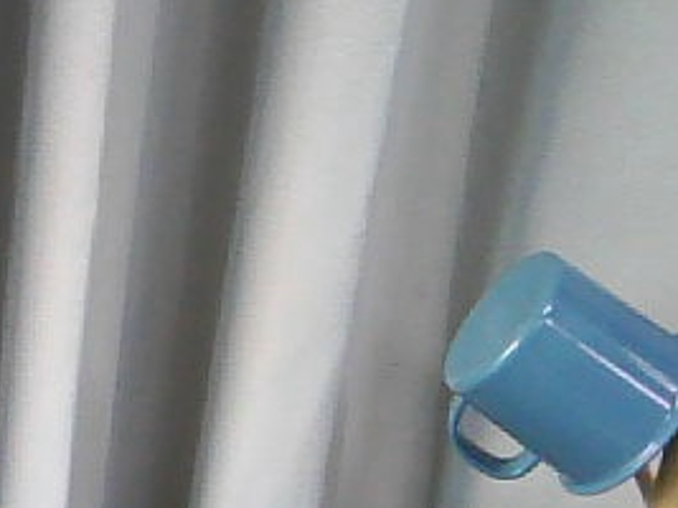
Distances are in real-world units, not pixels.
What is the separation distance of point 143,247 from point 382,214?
0.114 metres

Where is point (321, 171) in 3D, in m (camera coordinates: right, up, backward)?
(-0.008, 0.037, -0.559)

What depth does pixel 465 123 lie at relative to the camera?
0.623 meters

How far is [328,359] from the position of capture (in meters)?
0.576

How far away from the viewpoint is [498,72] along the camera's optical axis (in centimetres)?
61.6

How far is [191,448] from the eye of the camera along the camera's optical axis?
63.1 centimetres

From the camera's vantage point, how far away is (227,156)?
1.951 ft

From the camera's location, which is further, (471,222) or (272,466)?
(471,222)

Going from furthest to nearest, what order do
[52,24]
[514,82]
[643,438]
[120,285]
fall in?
[514,82] → [120,285] → [52,24] → [643,438]

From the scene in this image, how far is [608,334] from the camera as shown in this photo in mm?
470

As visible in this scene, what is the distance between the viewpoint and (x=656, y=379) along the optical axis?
1.541 feet

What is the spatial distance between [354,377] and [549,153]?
5.70 inches

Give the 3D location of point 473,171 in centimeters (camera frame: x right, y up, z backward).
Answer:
(6.7, 4.1, -63.6)

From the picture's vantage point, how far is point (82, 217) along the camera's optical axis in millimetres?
547

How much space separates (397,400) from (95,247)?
19.0 centimetres

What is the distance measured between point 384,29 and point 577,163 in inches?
4.97

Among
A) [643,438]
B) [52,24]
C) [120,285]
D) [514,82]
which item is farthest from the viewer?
[514,82]

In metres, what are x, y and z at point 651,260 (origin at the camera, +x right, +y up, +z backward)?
(0.147, -0.004, -0.609)

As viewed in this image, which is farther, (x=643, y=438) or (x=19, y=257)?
(x=19, y=257)

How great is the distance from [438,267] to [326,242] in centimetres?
10.1

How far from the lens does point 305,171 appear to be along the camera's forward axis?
561 mm

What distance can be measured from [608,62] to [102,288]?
0.835 feet

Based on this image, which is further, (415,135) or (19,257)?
(415,135)
